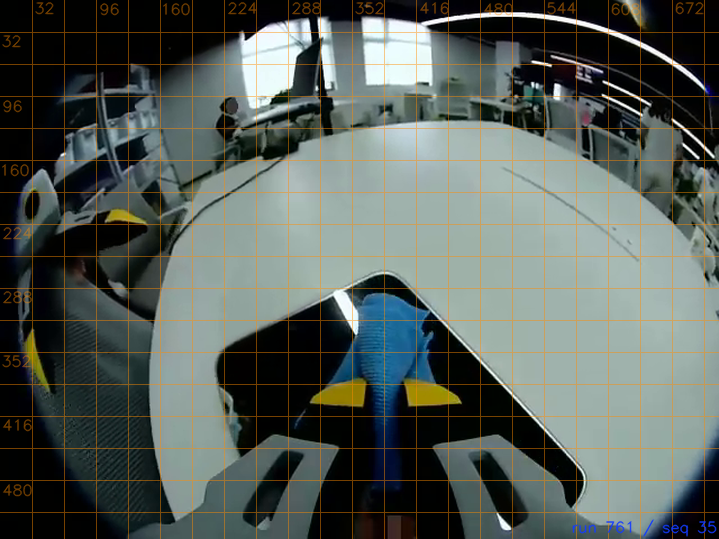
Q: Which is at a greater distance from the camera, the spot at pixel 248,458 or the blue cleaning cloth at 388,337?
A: the blue cleaning cloth at 388,337
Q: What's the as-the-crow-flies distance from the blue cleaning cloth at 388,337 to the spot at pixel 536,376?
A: 105 mm
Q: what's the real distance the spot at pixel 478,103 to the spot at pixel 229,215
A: 3803 mm
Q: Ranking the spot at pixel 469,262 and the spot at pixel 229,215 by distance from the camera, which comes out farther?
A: the spot at pixel 229,215
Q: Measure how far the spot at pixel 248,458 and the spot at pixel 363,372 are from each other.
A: 67 mm
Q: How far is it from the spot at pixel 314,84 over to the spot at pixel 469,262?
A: 718 mm
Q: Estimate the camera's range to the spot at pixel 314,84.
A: 533 mm
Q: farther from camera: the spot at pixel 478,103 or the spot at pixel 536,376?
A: the spot at pixel 478,103
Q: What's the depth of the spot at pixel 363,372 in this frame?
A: 104 mm
